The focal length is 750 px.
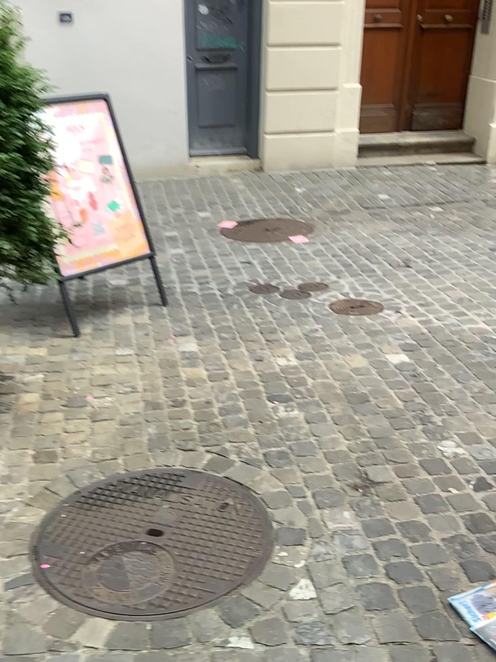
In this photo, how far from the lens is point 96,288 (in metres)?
4.53

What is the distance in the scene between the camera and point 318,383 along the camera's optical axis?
129 inches

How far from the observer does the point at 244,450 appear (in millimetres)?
2775

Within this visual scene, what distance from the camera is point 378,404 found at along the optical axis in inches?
122

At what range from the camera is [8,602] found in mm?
2008

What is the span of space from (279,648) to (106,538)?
681 millimetres

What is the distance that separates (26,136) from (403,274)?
9.15 ft

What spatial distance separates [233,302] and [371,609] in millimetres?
2524

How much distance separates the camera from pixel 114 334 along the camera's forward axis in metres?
3.91

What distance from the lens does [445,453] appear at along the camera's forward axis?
271 cm

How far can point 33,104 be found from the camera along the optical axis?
103 inches

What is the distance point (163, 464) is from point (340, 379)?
97 cm

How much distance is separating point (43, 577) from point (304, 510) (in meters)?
0.83

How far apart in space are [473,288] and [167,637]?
3.15m

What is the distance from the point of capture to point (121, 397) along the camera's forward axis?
3198mm

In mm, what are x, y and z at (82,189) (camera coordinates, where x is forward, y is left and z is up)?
(3751, 827, 707)

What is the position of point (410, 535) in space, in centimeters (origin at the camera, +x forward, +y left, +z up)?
(227, -49, -62)

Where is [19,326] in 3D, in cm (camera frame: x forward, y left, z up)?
(404, 123, 2)
